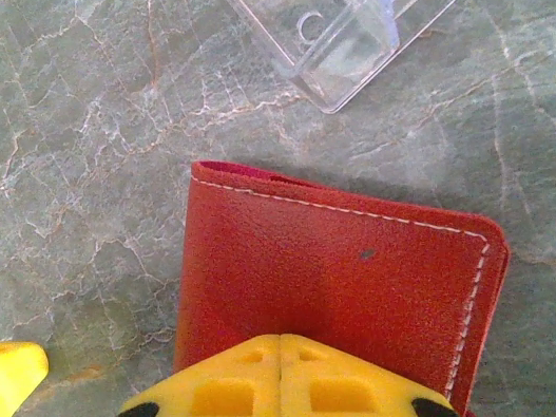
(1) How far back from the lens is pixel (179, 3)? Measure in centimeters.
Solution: 11.9
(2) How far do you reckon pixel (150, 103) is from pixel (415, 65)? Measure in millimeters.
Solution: 80
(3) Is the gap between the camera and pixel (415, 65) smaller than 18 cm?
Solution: yes
